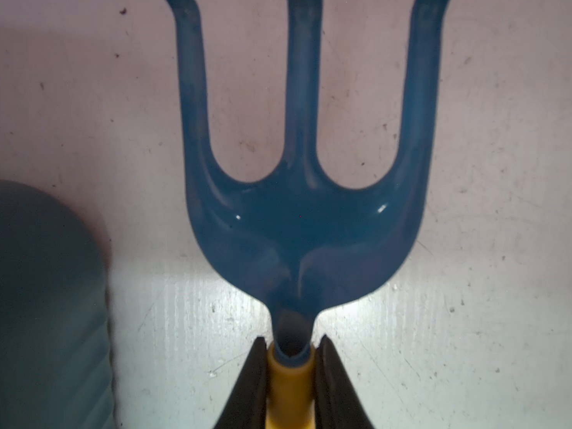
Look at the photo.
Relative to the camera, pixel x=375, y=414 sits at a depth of 14.9 centimetres.
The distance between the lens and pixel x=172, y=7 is 10.5 centimetres.
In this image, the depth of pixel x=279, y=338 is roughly 8.9 centimetres.
